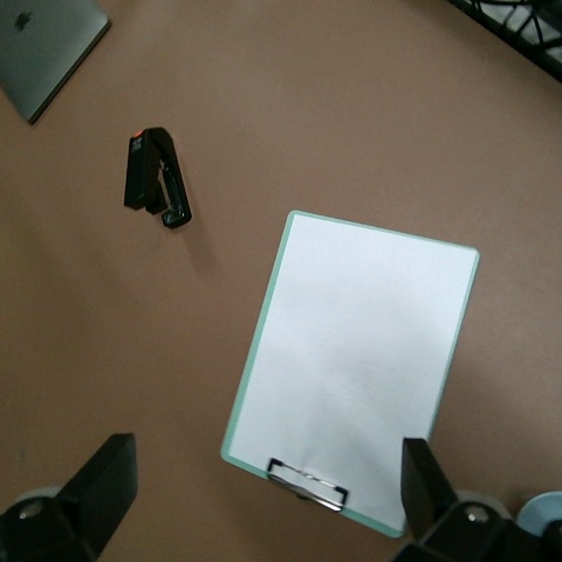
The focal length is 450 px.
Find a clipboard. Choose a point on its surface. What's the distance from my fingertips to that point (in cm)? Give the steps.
Where the fingertips would meet: pixel (272, 448), depth ≈ 16.4 cm
Clipboard: pixel (353, 375), depth ≈ 49.6 cm
Forward = object depth - fingertip depth = 49.6 - 16.4 = 33.2 cm
Right of the fingertips ≈ 6.6 cm
Down from the fingertips ≈ 4.1 cm
Total distance = √(forward² + right² + down²) = √(33.2² + 6.6² + 4.1²) = 34.1 cm
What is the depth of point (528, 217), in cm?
45.6
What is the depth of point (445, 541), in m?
0.10
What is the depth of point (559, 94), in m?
0.46
